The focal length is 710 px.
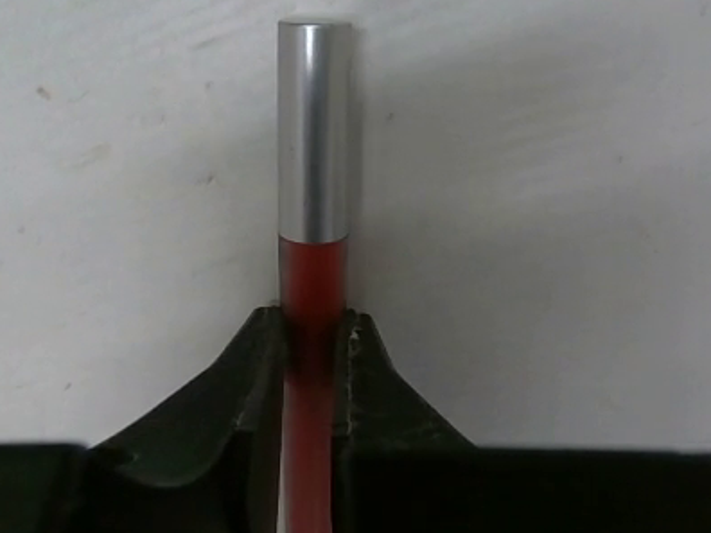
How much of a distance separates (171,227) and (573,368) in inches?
3.67

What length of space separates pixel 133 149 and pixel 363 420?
3.15 inches

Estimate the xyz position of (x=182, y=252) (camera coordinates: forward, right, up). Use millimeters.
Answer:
(148, -36, 3)

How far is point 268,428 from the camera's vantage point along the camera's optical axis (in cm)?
10.7

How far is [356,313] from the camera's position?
14.3 centimetres

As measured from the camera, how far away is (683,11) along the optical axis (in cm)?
12.8

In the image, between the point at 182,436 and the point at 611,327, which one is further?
the point at 611,327

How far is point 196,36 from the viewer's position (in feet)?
0.425

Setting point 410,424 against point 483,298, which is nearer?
point 410,424

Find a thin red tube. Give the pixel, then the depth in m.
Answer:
(315, 282), 0.141 m

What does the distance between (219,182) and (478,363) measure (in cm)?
6.9

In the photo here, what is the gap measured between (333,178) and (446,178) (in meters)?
0.023

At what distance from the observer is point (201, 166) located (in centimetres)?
14.0

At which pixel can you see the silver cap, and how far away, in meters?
(315, 128), 0.132 meters

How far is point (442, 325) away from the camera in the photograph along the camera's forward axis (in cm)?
15.4

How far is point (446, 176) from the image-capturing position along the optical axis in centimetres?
14.0

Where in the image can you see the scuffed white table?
(641, 79)

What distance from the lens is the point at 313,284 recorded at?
14.1 centimetres

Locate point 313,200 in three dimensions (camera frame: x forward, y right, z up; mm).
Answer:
(136, -8, 13)
